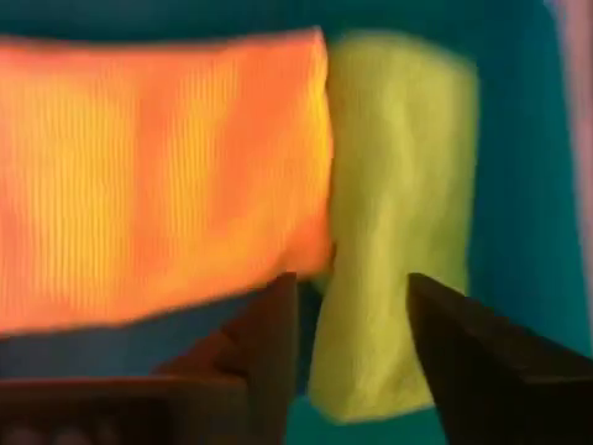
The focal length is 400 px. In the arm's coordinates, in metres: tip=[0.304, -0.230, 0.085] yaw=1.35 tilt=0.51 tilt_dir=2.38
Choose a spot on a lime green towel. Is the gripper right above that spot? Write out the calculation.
Lime green towel: at (402, 87)
Where the gripper would land: (307, 275)
Gap right in the image ≈ 0.036 m
Gap up in the image ≈ 0.080 m
Image right, in the arm's axes = (cos(yaw), sin(yaw)) = (cos(1.35), sin(1.35)) = (0.219, 0.976)
Image up, in the arm's axes = (-sin(yaw), cos(yaw)) = (-0.976, 0.219)
Move = gap right × image right + gap up × image up = 0.036 × (0.219, 0.976) + 0.080 × (-0.976, 0.219) = (-0.070, 0.053) m
Goal = tip + move = (0.304, -0.230) + (-0.070, 0.053) = (0.234, -0.177) m
Length of the move = √((-0.070)² + 0.053²) = 0.088 m
Lined up (within 0.02 m)? 0.088 ≥ 0.02, so no
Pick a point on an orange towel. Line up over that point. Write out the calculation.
Orange towel: at (132, 160)
Where the gripper would land: (307, 275)
Gap right in the image ≈ -0.069 m
Gap up in the image ≈ 0.043 m
Image right, in the arm's axes = (cos(yaw), sin(yaw)) = (cos(1.35), sin(1.35)) = (0.219, 0.976)
Image up, in the arm's axes = (-sin(yaw), cos(yaw)) = (-0.976, 0.219)
Move = gap right × image right + gap up × image up = -0.069 × (0.219, 0.976) + 0.043 × (-0.976, 0.219) = (-0.057, -0.058) m
Goal = tip + move = (0.304, -0.230) + (-0.057, -0.058) = (0.247, -0.288) m
Length of the move = √((-0.057)² + (-0.058)²) = 0.081 m
Already lined up (within 0.02 m)? 0.081 ≥ 0.02, so no
